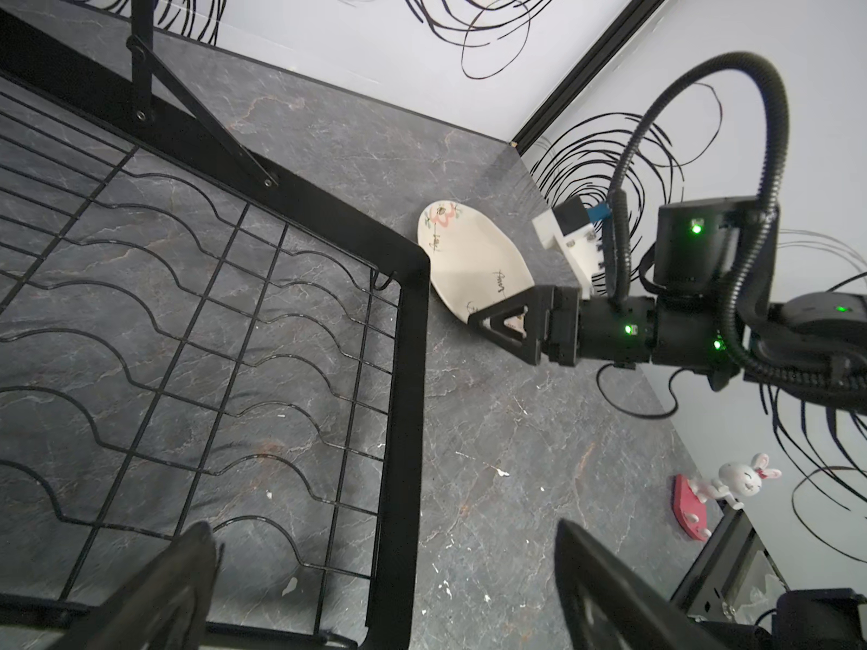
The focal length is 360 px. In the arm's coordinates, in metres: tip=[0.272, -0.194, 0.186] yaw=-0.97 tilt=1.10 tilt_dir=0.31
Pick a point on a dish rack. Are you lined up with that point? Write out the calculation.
Dish rack: pixel (175, 380)
Spot straight below the gripper: (243, 563)
Offset right in the picture ~ -0.064 m
Offset up in the picture ~ 0.099 m
Picture right, in the arm's axes = (cos(yaw), sin(yaw)) = (cos(-0.97), sin(-0.97)) = (0.565, -0.825)
Picture up, in the arm's axes = (-sin(yaw), cos(yaw)) = (0.825, 0.565)
Move = offset right * picture right + offset up * picture up = -0.064 * (0.565, -0.825) + 0.099 * (0.825, 0.565) = (0.046, 0.109) m
New position = tip + move = (0.272, -0.194) + (0.046, 0.109) = (0.318, -0.085) m
Distance to move = sqrt(0.046**2 + 0.109**2) = 0.118 m
Lined up (within 0.02 m)? 0.118 >= 0.02, so no
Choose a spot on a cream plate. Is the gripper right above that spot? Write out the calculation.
Cream plate: pixel (479, 269)
Spot straight below the gripper: (243, 563)
Offset right in the picture ~ 0.243 m
Offset up in the picture ~ 0.315 m
Picture right, in the arm's axes = (cos(yaw), sin(yaw)) = (cos(-0.97), sin(-0.97)) = (0.565, -0.825)
Picture up, in the arm's axes = (-sin(yaw), cos(yaw)) = (0.825, 0.565)
Move = offset right * picture right + offset up * picture up = 0.243 * (0.565, -0.825) + 0.315 * (0.825, 0.565) = (0.397, -0.022) m
New position = tip + move = (0.272, -0.194) + (0.397, -0.022) = (0.669, -0.216) m
Distance to move = sqrt(0.397**2 + (-0.022)**2) = 0.398 m
Lined up (within 0.02 m)? 0.398 >= 0.02, so no
